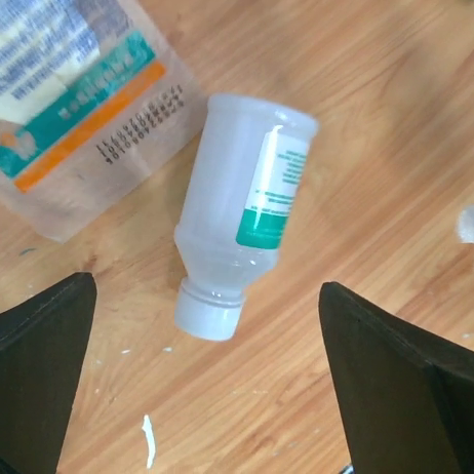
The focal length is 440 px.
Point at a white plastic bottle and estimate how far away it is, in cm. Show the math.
Pixel: (258, 134)
Opposite edges: (195, 335), (267, 102)
Size in the image = √((267 - 195)² + (335 - 102)²) = 244 px
Real size ≈ 9.8 cm
Distance = focal length × real size / size in the image = 440 × 9.8 / 244 = 17.7 cm
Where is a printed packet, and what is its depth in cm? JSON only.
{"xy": [64, 107], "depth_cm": 18.1}
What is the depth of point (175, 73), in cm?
19.1
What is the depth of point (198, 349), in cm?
23.0
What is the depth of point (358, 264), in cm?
24.1
